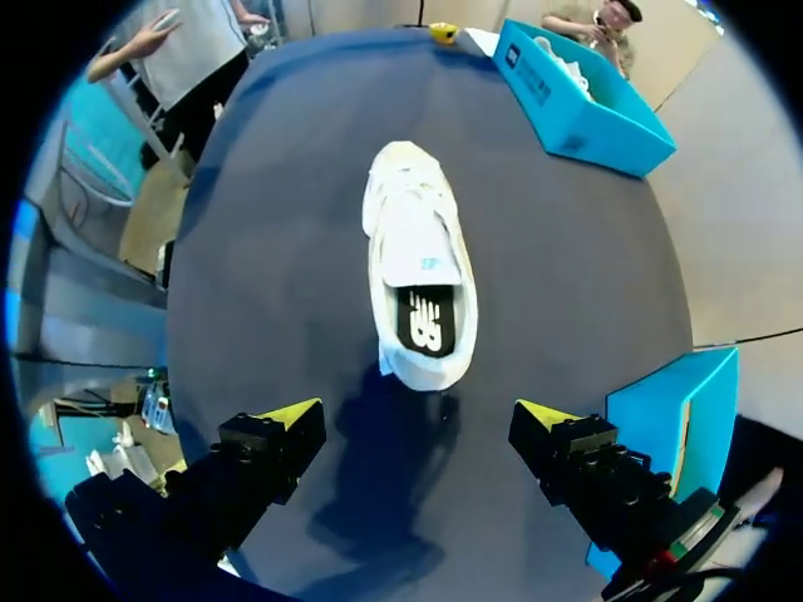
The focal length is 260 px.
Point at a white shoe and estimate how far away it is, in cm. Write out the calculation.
Pixel: (419, 269)
Endpoints: (369, 272), (468, 259)
Apparent size = √((468 − 369)² + (272 − 259)²) = 100 px
Actual size ≈ 8.4 cm
Distance from the camera = focal length × actual size / apparent size = 260 × 8.4 / 100 = 21.8 cm
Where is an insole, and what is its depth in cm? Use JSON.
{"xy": [424, 325], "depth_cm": 25.9}
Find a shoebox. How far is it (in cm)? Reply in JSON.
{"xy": [611, 131], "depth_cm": 27.5}
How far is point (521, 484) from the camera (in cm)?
27.1
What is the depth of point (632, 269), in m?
0.343
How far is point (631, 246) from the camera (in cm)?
35.2
